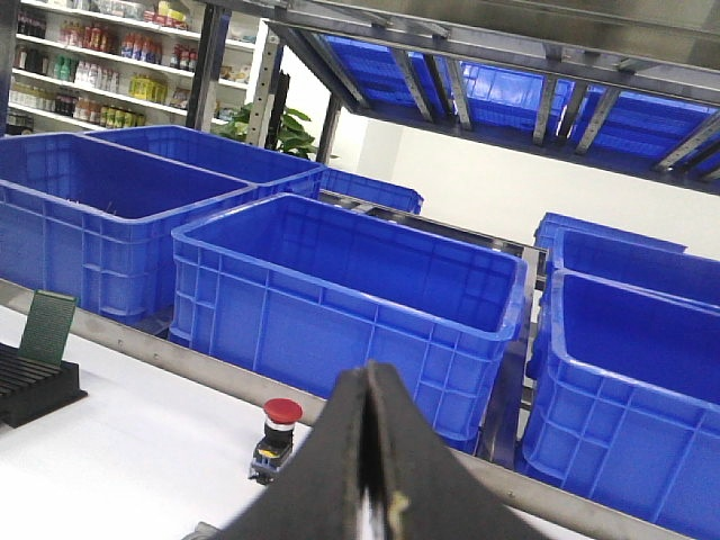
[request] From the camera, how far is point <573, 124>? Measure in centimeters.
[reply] About 202.4 cm
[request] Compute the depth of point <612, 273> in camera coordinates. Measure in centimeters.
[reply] About 109.0 cm
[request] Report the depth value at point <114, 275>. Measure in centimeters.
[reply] About 73.1 cm
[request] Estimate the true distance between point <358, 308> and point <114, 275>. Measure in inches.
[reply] About 13.4 in
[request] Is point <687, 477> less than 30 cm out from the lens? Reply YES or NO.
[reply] NO
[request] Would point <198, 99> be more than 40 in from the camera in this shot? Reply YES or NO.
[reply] YES
